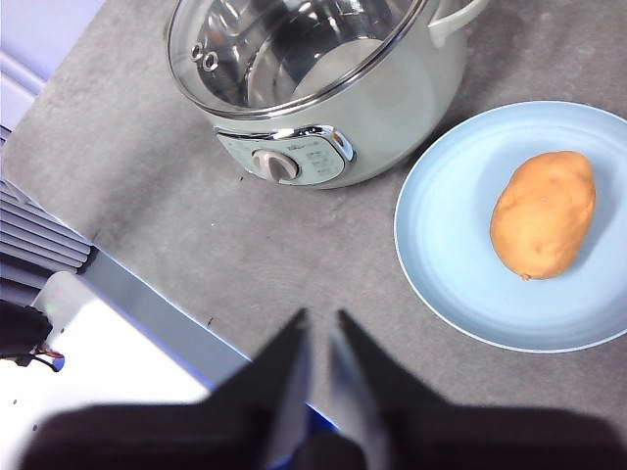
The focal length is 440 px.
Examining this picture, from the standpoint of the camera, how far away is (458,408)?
0.192ft

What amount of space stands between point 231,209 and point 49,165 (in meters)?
0.35

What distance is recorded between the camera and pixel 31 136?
0.69 m

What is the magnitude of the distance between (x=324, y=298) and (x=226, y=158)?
0.22m

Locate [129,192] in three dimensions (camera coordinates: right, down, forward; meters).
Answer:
(-0.240, -0.052, 0.555)

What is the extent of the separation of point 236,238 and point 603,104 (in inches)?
13.98

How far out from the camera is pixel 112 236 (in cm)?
53.9

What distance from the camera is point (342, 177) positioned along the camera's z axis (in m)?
0.38

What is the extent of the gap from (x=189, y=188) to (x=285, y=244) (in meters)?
0.16

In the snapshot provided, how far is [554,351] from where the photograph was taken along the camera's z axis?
297 mm

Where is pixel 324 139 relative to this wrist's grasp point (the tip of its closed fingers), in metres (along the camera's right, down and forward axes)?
(0.003, -0.097, 0.201)

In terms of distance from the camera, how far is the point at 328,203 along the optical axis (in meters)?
0.43

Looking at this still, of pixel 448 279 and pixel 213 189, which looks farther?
pixel 213 189

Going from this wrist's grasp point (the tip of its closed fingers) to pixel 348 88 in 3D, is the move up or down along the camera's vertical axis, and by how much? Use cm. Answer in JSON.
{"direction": "up", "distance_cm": 12.6}

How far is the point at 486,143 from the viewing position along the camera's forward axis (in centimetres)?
38.1

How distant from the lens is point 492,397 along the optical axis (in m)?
0.32

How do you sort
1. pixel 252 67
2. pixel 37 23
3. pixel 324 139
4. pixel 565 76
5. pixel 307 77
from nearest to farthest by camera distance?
1. pixel 324 139
2. pixel 565 76
3. pixel 252 67
4. pixel 307 77
5. pixel 37 23

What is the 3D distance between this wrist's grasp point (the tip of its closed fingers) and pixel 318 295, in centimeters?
27.2

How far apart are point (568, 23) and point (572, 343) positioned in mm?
293

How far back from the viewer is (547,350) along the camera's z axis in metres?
0.30

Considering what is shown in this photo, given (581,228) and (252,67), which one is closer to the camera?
(581,228)

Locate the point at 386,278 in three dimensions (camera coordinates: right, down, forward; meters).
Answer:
(0.057, 0.039, 0.384)

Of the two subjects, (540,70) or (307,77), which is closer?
(540,70)

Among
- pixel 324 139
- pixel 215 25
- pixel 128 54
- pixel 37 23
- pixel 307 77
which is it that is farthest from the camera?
pixel 37 23

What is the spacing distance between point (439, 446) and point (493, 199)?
34.3 cm

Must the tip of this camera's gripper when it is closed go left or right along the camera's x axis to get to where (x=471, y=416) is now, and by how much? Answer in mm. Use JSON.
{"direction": "right", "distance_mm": 19}

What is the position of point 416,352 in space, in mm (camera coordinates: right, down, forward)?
(76, 95, 352)
